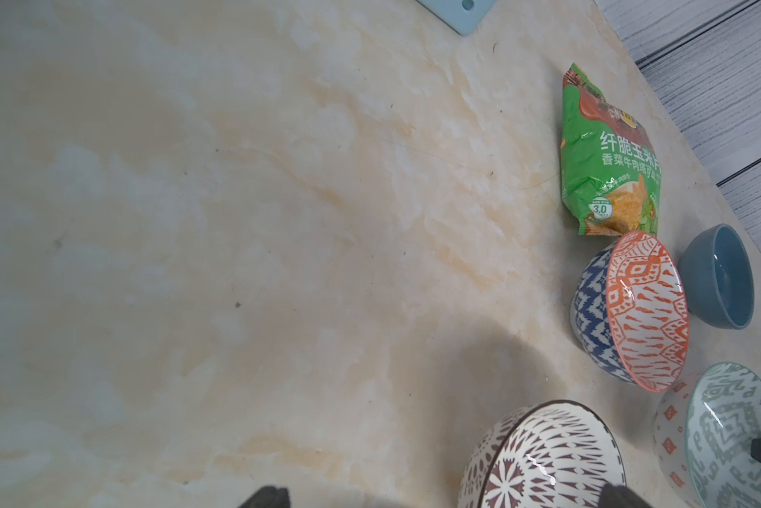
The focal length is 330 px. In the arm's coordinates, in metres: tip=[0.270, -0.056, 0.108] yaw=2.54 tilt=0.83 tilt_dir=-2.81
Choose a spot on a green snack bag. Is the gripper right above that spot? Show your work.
Green snack bag: at (610, 170)
Where the gripper would land: (333, 431)
Gap right in the picture ≈ 0.209 m
Gap up in the picture ≈ 0.179 m
Picture right, in the arm's axes = (cos(yaw), sin(yaw)) = (cos(2.54), sin(2.54)) = (-0.824, 0.566)
Picture up, in the arm's axes = (-sin(yaw), cos(yaw)) = (-0.566, -0.824)
Move = gap right · picture right + gap up · picture up = 0.209 · (-0.824, 0.566) + 0.179 · (-0.566, -0.824) = (-0.274, -0.029) m
New position = tip + move = (0.270, -0.056) + (-0.274, -0.029) = (-0.004, -0.085) m
Length of the move = √((-0.274)² + (-0.029)²) = 0.276 m
Lined up (within 0.02 m)? 0.276 ≥ 0.02, so no
